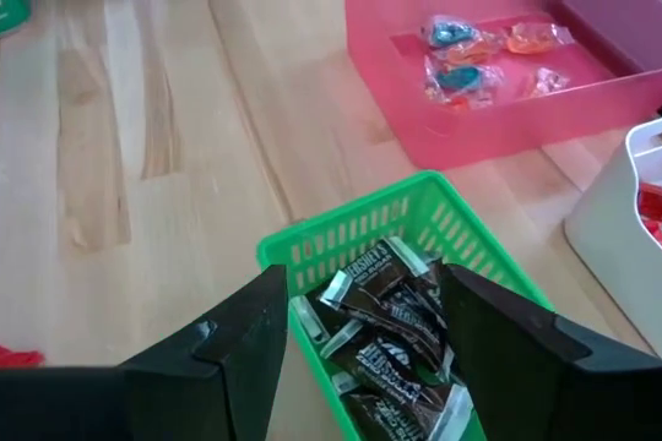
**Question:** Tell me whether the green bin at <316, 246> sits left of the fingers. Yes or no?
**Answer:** yes

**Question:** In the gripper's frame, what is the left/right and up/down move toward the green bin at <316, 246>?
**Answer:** left 0.022 m / down 0.034 m

